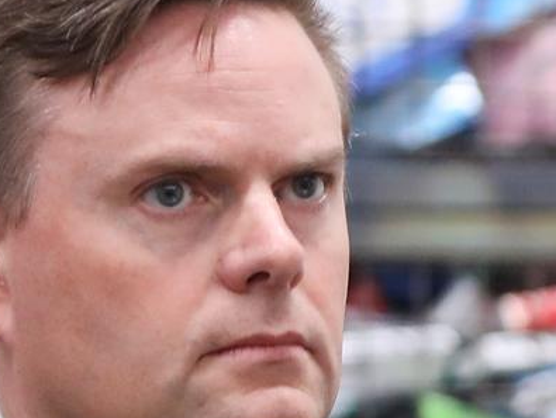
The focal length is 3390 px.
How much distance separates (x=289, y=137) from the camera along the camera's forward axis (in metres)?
2.61

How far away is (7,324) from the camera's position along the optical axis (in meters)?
2.69

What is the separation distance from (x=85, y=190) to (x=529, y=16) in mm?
4465

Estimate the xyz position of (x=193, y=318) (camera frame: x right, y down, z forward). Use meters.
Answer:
(-0.06, 0.08, 2.49)

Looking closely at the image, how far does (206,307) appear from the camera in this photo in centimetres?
249

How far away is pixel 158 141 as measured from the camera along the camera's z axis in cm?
253

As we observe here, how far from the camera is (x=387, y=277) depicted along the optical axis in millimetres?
6850

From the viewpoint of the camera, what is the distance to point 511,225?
6.90 m

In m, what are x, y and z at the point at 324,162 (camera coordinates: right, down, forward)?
(0.04, -0.04, 2.65)

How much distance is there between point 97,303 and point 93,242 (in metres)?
0.05

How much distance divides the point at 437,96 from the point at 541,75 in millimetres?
234

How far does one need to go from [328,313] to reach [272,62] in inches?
8.1

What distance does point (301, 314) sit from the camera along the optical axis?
2553mm

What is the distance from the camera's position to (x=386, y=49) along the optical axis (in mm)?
6828

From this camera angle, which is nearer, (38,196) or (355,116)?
(38,196)

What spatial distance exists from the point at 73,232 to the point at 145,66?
0.45 feet

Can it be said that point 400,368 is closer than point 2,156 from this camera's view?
No

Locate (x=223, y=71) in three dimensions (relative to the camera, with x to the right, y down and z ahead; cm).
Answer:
(-4, -11, 260)

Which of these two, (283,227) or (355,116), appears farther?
(355,116)

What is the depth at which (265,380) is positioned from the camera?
98.4 inches

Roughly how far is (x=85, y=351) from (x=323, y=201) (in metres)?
0.24
